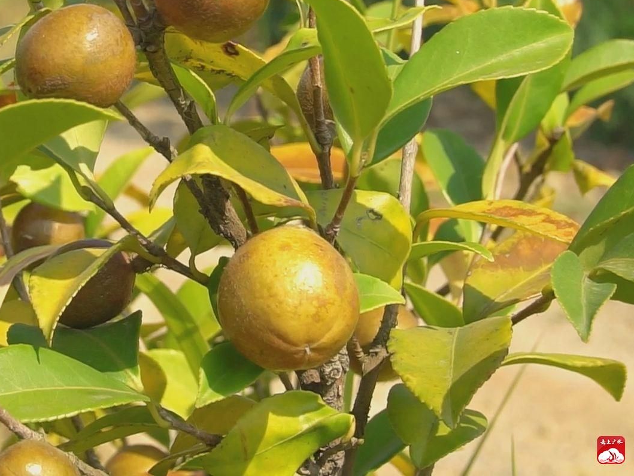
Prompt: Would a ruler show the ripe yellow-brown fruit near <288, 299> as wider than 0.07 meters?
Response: nope

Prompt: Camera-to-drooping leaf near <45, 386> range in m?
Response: 0.423 meters

